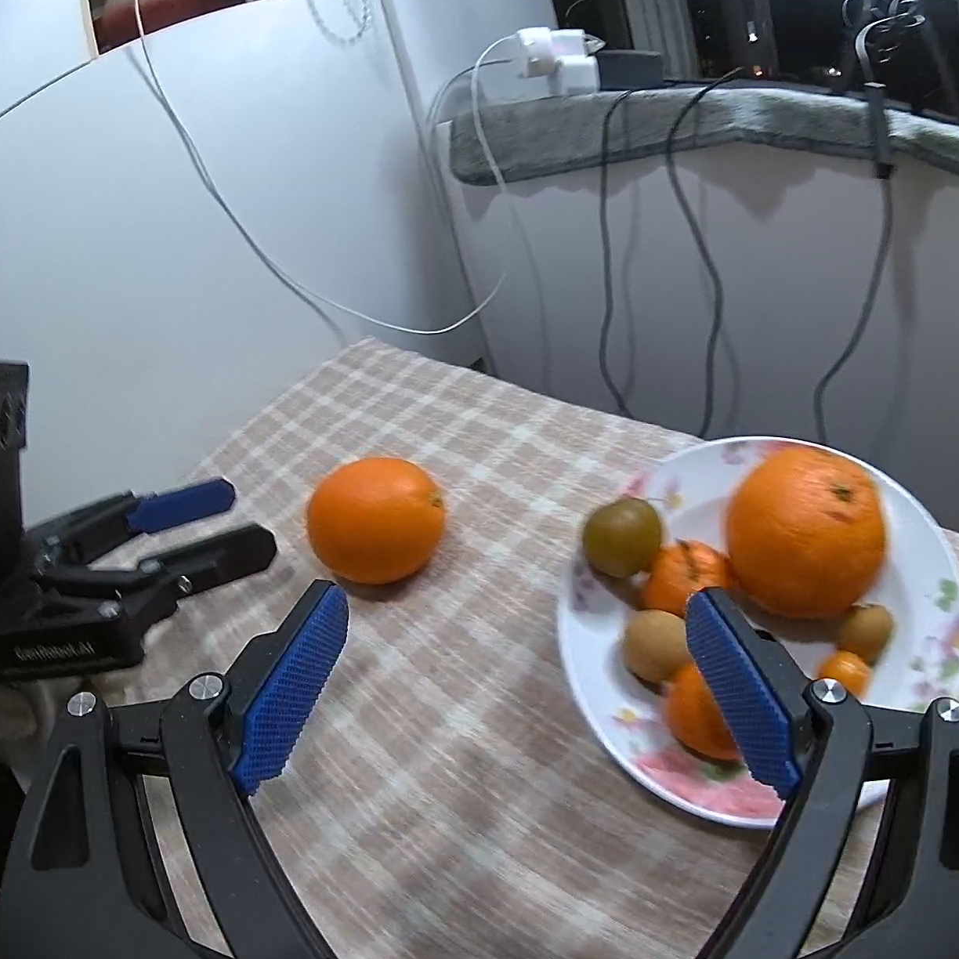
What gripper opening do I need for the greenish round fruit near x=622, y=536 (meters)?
Best guess: 0.033 m.
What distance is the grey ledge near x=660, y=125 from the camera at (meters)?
The depth is 0.298 m.
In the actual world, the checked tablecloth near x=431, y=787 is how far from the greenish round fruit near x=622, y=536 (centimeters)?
Around 12.9 cm.
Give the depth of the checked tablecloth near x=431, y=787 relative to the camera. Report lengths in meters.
I'd estimate 0.162 m.
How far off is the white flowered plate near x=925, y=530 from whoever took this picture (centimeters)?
The white flowered plate near x=925, y=530 sits about 15.7 cm away.
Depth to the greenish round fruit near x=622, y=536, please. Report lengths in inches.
Roughly 6.9 in.
